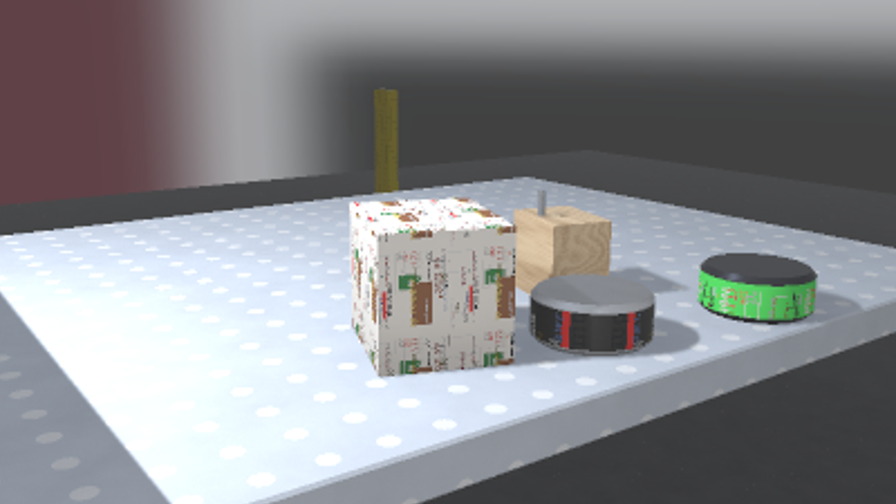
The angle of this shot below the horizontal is 14 degrees.
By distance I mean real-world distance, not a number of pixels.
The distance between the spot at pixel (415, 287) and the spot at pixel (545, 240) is 179 millimeters.
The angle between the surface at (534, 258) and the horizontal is 90 degrees.
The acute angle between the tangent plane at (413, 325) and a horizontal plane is 90 degrees.
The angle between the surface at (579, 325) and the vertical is 0 degrees.
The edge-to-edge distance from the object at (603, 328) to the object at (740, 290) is 69 millimeters.
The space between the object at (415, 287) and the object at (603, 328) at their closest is 27 millimeters.
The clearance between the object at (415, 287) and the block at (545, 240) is 70 millimeters.
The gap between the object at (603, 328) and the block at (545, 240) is 30 millimeters.
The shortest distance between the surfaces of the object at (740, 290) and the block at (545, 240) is 69 millimeters.
